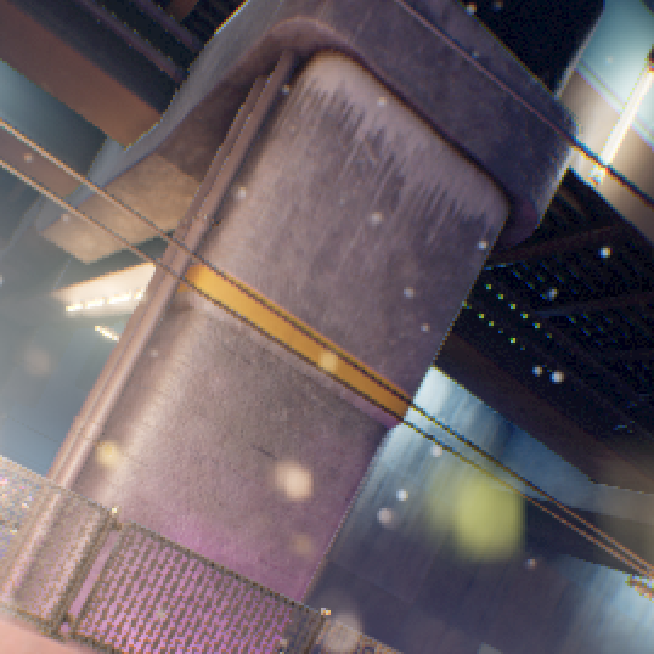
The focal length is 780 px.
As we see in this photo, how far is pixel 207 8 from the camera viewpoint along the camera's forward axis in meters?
12.8

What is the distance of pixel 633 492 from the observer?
19.6 meters

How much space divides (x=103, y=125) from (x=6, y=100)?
13.2ft

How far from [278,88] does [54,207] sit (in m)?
12.1

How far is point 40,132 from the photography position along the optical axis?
670 inches

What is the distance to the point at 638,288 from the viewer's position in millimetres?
14853

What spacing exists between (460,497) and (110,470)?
637 inches

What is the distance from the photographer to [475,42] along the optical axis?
1044 cm

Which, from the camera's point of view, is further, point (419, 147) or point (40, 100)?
point (40, 100)

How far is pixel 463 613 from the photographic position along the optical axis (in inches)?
902

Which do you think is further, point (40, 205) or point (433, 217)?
point (40, 205)

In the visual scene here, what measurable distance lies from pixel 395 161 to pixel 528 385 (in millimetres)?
8181

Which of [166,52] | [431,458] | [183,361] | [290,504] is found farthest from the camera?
[431,458]

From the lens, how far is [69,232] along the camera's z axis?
18320mm

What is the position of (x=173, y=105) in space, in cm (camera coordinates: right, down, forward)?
(-244, -330, 1251)

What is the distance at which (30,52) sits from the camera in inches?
502

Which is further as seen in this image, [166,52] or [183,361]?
[166,52]

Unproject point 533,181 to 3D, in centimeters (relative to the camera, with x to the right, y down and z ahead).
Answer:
(248, -170, 1093)

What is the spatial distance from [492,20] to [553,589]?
62.4 feet

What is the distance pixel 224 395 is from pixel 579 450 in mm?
12425

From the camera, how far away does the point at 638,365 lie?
17711 mm

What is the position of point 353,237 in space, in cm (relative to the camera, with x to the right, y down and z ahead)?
(23, -97, 965)

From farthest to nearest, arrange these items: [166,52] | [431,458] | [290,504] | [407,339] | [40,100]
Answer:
[431,458], [40,100], [166,52], [407,339], [290,504]
